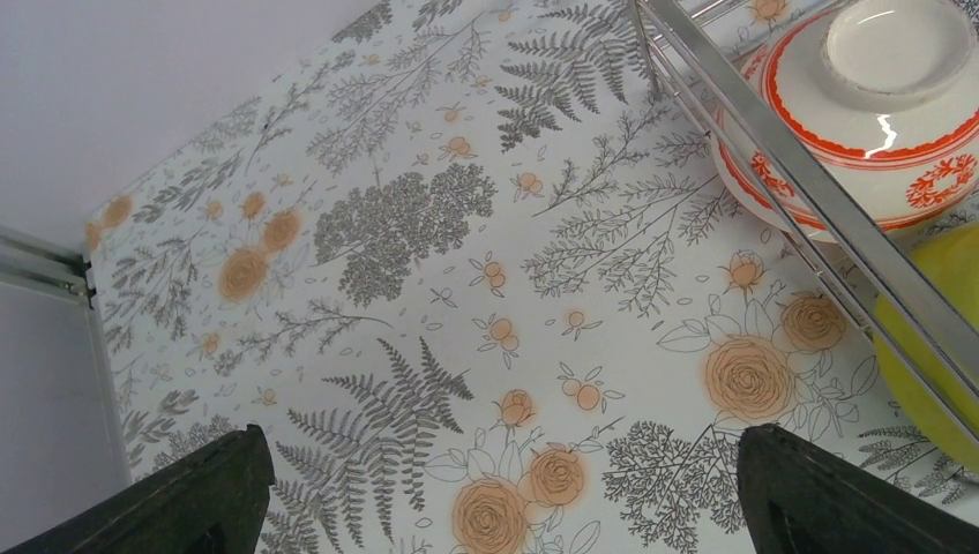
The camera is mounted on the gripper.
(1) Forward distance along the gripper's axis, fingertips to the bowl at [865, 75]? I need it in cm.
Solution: 13.1 cm
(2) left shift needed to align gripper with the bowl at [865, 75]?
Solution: no
